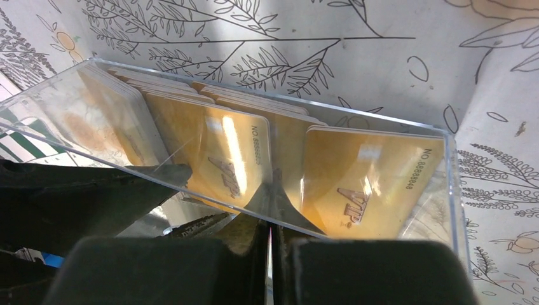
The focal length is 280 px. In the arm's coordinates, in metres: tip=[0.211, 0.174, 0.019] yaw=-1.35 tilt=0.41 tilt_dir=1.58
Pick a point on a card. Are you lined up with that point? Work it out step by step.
Card: at (369, 168)
Going straight down, the gripper lands at: (282, 167)
Offset right in the image ≈ 0.044 m
Offset up in the image ≈ 0.029 m
Image right, in the arm's axes = (cos(yaw), sin(yaw)) = (cos(-1.35), sin(-1.35)) = (0.219, -0.976)
Image up, in the arm's axes = (-sin(yaw), cos(yaw)) = (0.976, 0.219)
Move = offset right · image right + offset up · image up = 0.044 · (0.219, -0.976) + 0.029 · (0.976, 0.219) = (0.038, -0.037) m
Target = tip + move = (0.211, 0.174) + (0.038, -0.037) = (0.249, 0.137) m
Distance to move = √(0.038² + (-0.037)²) = 0.053 m
Lined up (within 0.02 m)? 0.053 ≥ 0.02, so no
